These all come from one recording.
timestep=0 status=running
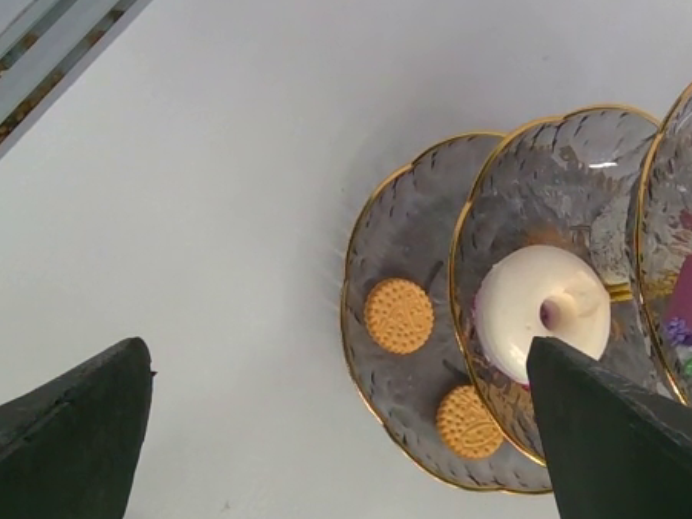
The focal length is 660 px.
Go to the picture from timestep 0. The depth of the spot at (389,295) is 17.0 in.
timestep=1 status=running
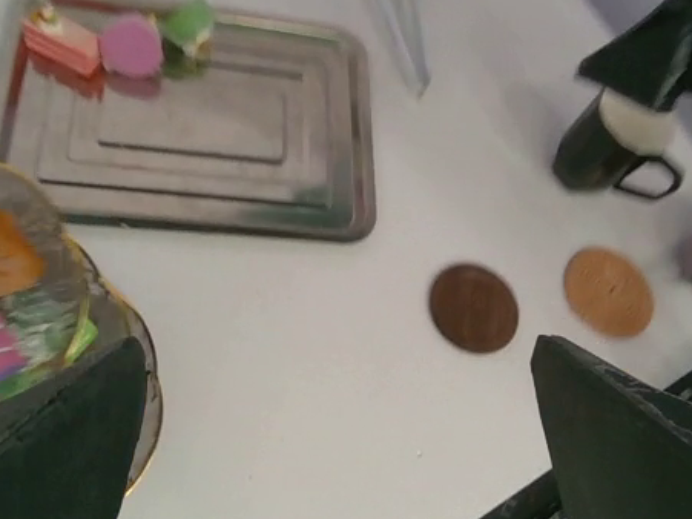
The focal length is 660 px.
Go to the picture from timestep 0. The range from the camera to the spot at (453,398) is 17.0 in.
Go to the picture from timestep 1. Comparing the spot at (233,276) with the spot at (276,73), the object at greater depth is the spot at (276,73).
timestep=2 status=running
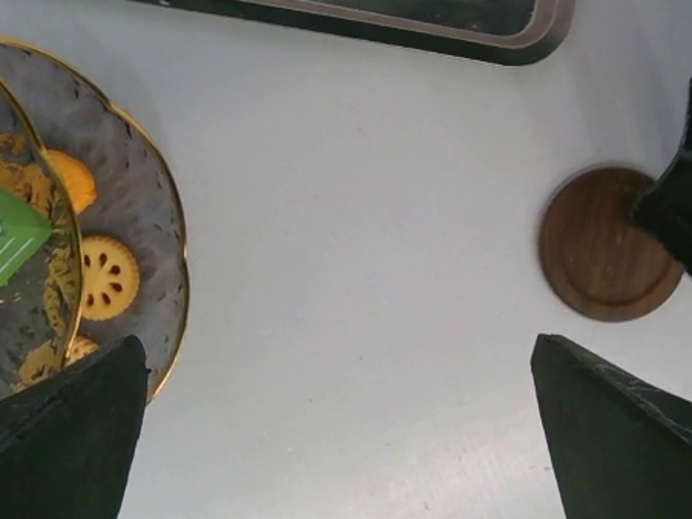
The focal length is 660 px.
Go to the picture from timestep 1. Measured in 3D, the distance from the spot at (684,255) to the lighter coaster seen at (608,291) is 4.4 in.
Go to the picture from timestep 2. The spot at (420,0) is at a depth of 14.9 in.
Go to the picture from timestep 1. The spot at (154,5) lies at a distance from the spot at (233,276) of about 12.1 in.
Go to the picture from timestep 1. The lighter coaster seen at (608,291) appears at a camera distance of 26.5 in.
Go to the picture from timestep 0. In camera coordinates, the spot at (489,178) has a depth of 12.4 in.
